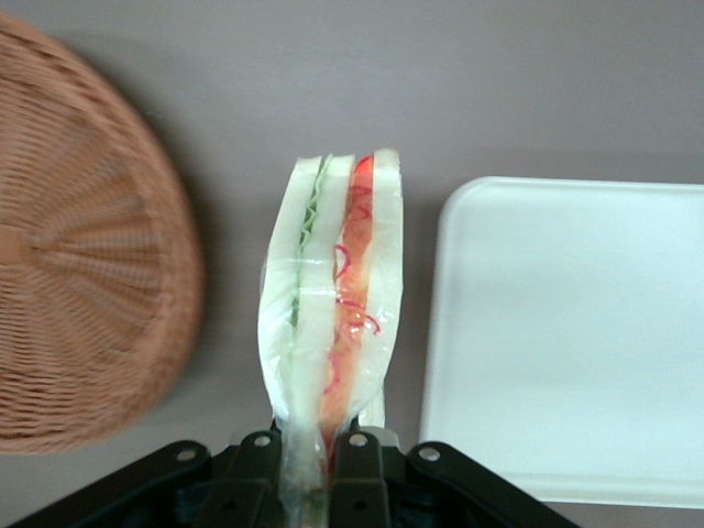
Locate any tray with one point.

(x=572, y=330)

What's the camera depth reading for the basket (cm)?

30.5 cm

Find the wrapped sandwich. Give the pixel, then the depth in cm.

(x=333, y=297), 13.3 cm

